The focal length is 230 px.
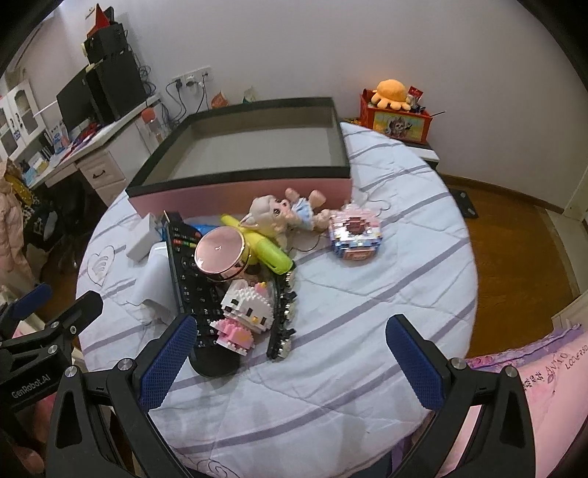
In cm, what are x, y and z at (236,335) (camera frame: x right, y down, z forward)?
(-3.8, 6.0, 15.3)

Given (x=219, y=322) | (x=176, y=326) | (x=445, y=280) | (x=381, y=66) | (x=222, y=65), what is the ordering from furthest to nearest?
(x=222, y=65) > (x=381, y=66) > (x=445, y=280) > (x=219, y=322) > (x=176, y=326)

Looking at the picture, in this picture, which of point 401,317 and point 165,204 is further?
point 165,204

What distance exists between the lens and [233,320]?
0.520 ft

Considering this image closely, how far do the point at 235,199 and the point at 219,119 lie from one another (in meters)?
0.247

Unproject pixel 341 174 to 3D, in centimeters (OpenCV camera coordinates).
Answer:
(5.0, -7.5, 20.6)

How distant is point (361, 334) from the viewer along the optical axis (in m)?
0.166

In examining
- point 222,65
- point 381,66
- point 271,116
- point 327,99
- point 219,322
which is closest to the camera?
point 219,322

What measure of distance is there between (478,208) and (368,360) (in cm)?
161.2

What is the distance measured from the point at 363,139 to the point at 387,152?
0.051m

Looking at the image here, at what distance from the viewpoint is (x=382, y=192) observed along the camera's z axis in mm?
256

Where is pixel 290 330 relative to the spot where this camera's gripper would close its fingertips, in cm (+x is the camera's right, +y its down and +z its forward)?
(-0.1, 2.4, 3.8)

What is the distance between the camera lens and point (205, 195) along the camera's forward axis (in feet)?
0.778

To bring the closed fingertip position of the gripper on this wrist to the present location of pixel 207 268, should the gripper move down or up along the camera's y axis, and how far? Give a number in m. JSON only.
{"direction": "up", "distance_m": 0.024}

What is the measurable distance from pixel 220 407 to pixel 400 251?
0.704 ft

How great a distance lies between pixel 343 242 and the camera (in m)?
0.198

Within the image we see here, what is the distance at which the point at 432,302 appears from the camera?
0.564 ft

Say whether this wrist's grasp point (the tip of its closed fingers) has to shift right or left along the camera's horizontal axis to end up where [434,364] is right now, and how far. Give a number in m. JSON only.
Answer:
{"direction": "right", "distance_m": 0.053}

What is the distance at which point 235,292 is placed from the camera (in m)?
0.161

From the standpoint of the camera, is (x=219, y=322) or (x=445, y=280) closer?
(x=219, y=322)

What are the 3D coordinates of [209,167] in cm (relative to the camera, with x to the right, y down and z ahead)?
(-12.6, -13.1, 32.3)

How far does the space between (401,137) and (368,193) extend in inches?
35.27

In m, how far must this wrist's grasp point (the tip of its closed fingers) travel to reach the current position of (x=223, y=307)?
0.057

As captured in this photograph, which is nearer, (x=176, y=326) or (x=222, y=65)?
(x=176, y=326)

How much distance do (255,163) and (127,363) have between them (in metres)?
0.303

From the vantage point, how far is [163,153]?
0.997 feet

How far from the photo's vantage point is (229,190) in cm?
23.0
